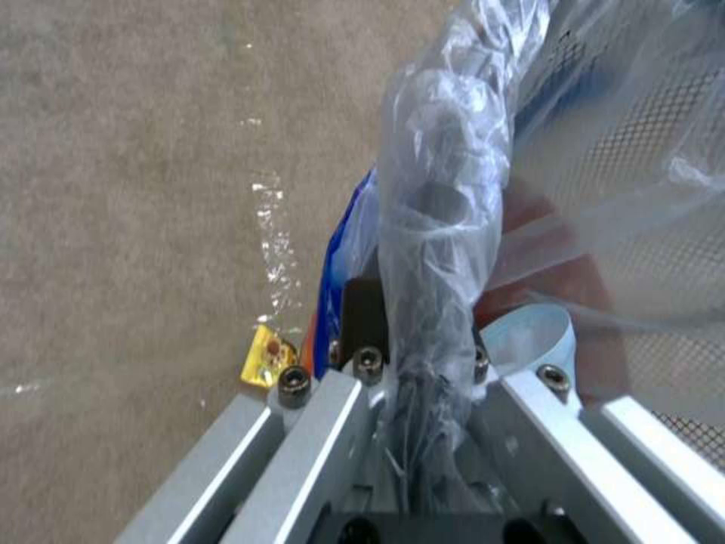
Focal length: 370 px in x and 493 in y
[request] If I'm looking through this camera, how far away is the spot at (356, 154), in inches? Roughly is fine.
[reply] 25 in
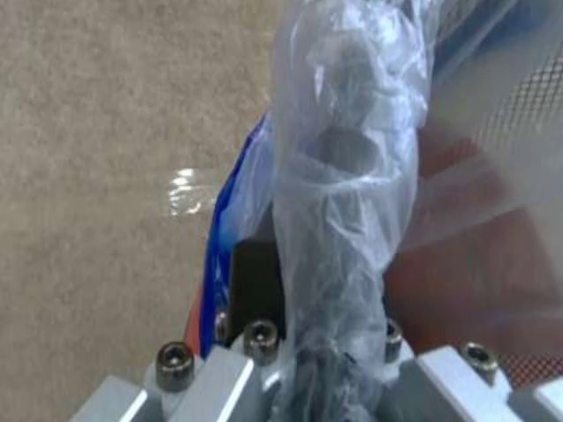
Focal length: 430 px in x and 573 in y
[request] If I'm looking through this camera, how far away is the spot at (226, 10), in inches? Roughly is fine.
[reply] 24 in
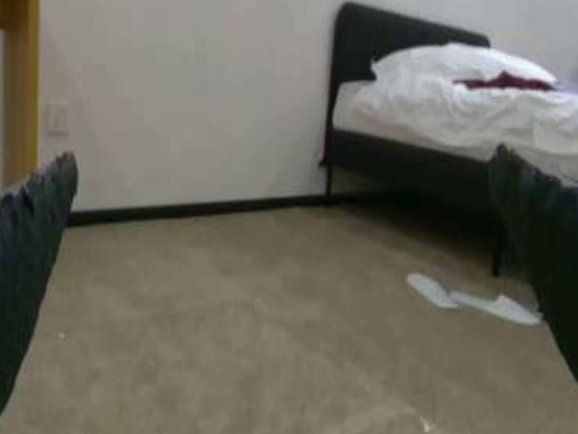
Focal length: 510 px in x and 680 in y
[request] If I'm looking through this camera, how far away is the spot at (158, 88), in inches? Roughly is fine.
[reply] 84 in
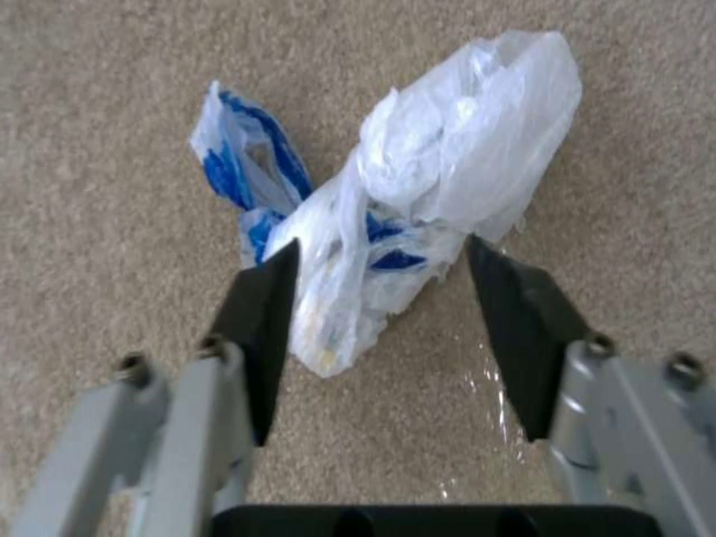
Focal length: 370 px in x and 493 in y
[request] If I'm looking through this camera, how far away is the spot at (351, 348), in inches? Roughly is fine.
[reply] 6 in
